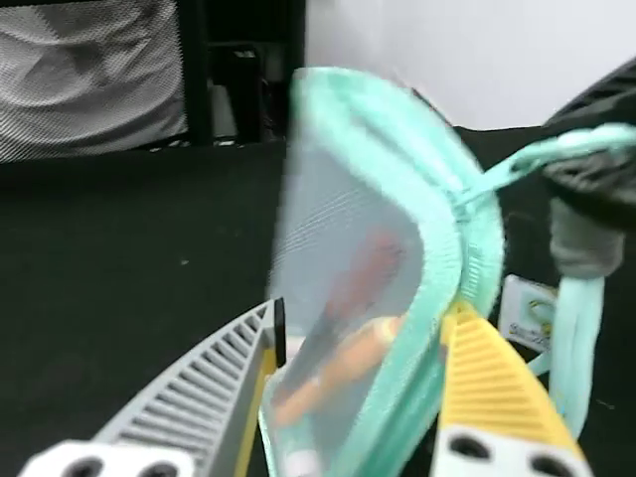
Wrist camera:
pixel (79, 347) camera range ... 0.313 m
shallower of pixel (489, 149) and pixel (454, 455) ... pixel (454, 455)
pixel (201, 404)/pixel (83, 333) closer to camera ... pixel (201, 404)
pixel (42, 304) depth estimate ... 0.335 m
pixel (183, 383) distance from viewpoint ... 0.095 m
pixel (183, 383) to pixel (201, 404) dist ... 0.008 m
